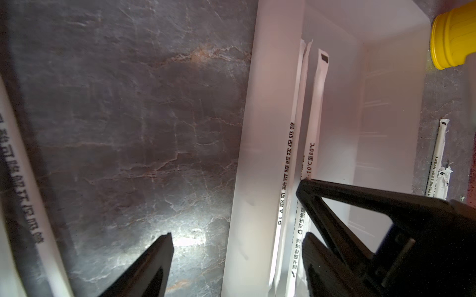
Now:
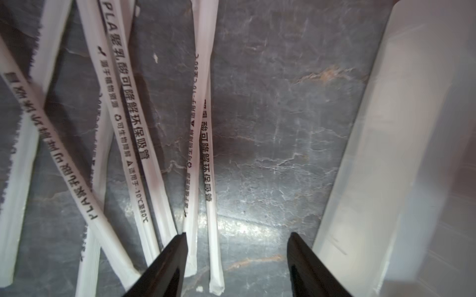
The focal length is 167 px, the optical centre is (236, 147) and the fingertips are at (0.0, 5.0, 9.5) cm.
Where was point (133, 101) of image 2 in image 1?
out of view
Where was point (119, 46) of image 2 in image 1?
out of view
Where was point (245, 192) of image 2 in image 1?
[111, 214]
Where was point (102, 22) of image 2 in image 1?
out of view
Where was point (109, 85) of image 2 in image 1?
out of view
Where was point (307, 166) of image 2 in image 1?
[197, 164]
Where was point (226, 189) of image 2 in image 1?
[77, 217]
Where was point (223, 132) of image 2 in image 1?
[53, 140]
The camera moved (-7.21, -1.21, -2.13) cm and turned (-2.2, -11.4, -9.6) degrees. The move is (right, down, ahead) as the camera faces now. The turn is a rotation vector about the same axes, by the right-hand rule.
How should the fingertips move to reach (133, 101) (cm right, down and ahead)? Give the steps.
Match in image 1: out of view, so can't triangulate
Estimated depth ≈ 11.1 cm
Right of the camera ≈ -6.8 cm
Down from the camera ≈ -2.9 cm
From the fingertips = (right, down, depth) − fingertips = (-6.8, -2.9, 11.1) − (0.0, 5.0, 9.5) = (-6.8, -7.9, 1.6) cm
Would the fingertips close on that exact spot? no
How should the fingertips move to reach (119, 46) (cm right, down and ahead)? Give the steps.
Match in image 1: out of view, so can't triangulate
Estimated depth ≈ 10.3 cm
Right of the camera ≈ -7.2 cm
Down from the camera ≈ -5.8 cm
From the fingertips = (right, down, depth) − fingertips = (-7.2, -5.8, 10.3) − (0.0, 5.0, 9.5) = (-7.2, -10.8, 0.8) cm
Would the fingertips close on that exact spot? no
